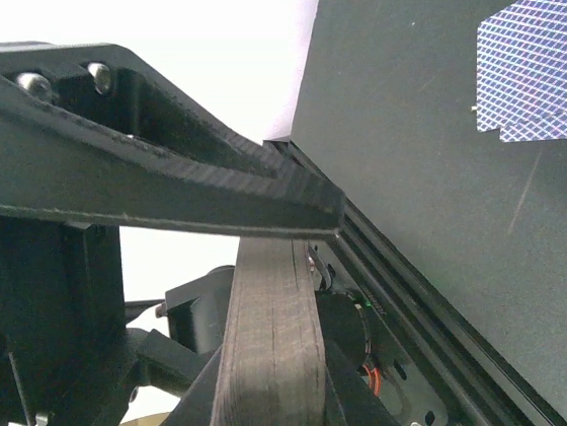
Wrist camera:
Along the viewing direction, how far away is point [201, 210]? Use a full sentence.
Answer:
The image puts point [201, 210] at a depth of 7.4 centimetres.
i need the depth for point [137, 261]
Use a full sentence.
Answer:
Seen from the camera, point [137, 261] lies at a depth of 59.6 centimetres.
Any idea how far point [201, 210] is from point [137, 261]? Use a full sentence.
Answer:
Measured in 3D, the distance from point [201, 210] to point [137, 261] is 56.7 centimetres.
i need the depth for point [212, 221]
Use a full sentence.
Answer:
The camera is separated from point [212, 221] by 7.5 centimetres.
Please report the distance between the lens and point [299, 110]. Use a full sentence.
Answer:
The distance between the camera and point [299, 110] comes out to 45.7 centimetres.
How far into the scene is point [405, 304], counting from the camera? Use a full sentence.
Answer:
The depth at point [405, 304] is 28.6 centimetres.
